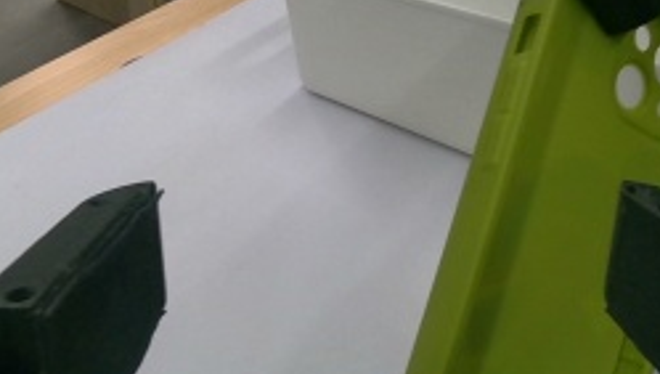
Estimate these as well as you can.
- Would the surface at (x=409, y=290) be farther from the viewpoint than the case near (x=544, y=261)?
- yes
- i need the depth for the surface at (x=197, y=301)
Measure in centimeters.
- 27.9 centimeters
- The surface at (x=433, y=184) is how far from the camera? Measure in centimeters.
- 32.8 centimeters
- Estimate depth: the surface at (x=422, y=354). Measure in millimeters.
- 139 millimeters
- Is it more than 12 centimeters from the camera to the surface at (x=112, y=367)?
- no
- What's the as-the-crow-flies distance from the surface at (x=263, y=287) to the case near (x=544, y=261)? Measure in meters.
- 0.158 meters
